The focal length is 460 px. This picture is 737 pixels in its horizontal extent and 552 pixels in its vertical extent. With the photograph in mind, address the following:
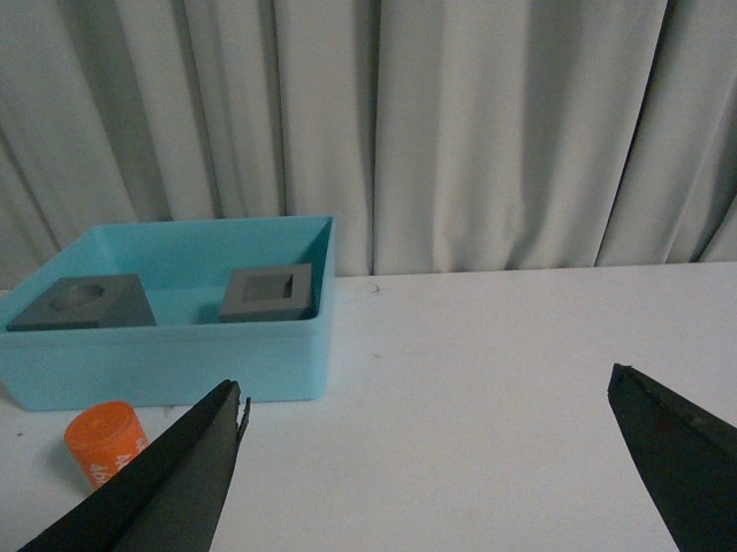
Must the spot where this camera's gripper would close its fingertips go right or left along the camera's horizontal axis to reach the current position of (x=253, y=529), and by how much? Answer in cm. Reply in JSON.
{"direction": "left", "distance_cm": 9.5}

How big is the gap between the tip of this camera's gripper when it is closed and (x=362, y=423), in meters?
0.35

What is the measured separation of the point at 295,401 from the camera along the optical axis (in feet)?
1.50

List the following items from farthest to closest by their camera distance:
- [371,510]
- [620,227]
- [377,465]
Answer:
[620,227], [377,465], [371,510]

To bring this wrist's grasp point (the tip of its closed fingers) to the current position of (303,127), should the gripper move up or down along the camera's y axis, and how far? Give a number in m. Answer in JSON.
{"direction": "up", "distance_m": 0.203}

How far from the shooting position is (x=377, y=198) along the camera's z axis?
594 mm

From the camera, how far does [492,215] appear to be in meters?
0.62

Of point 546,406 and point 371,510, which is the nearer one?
point 371,510

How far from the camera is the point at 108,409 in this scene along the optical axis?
1.111ft

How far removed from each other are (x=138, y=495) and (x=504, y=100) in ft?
1.86

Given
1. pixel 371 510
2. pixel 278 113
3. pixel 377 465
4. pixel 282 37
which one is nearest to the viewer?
pixel 371 510

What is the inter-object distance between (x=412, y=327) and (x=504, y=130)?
0.27 m

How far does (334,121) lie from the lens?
1.767 feet

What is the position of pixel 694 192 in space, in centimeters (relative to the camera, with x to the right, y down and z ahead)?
(43.6, -11.9, 60.8)

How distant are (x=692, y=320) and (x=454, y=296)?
28.7 cm

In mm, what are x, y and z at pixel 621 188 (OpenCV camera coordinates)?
(333, -124, 602)

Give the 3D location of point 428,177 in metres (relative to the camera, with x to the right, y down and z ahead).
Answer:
(0.074, -0.129, 0.570)

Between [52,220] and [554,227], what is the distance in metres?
0.67

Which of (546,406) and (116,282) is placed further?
(116,282)

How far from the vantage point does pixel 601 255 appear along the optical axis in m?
0.66

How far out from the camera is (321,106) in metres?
0.53

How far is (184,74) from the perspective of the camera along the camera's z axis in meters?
0.51

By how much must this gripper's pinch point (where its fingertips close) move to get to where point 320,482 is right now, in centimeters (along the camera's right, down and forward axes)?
(-4.8, 14.3, 27.6)

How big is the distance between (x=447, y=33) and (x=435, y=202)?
19.4 cm

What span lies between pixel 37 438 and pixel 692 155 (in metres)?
0.79

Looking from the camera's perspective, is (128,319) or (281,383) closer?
(281,383)

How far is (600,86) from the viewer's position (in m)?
0.52
